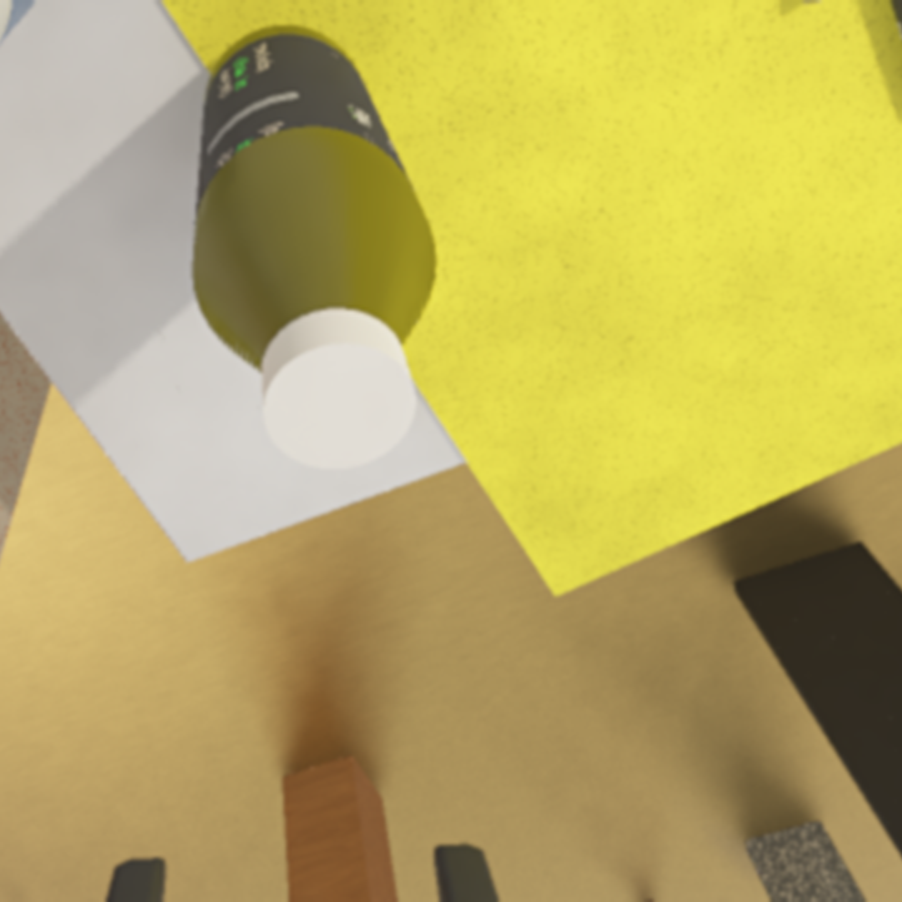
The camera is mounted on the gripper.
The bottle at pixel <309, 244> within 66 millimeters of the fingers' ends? no
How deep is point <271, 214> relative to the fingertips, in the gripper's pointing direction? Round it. 12 centimeters ahead.
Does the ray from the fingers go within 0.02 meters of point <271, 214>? no
